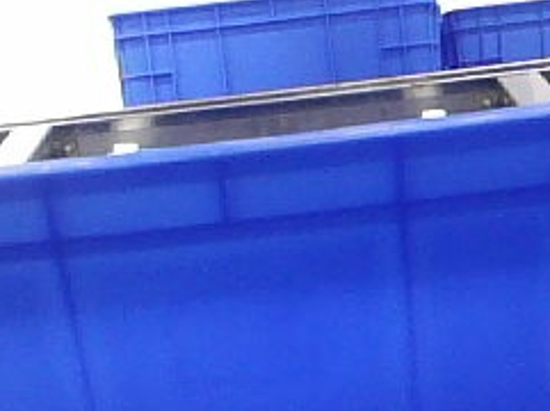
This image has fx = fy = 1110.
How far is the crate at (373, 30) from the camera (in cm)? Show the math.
Physical size ~ 37.7 cm
Edge pixels: (119, 61), (439, 23)
Size in pixels = sqrt((439 - 119)**2 + (61 - 23)**2) = 322 px
Depth = focal length * physical size / size in pixels = 1110 * 37.7 / 322 = 130.0 cm
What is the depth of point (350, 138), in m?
0.421
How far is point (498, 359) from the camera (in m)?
0.455
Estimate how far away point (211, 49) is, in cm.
131.6
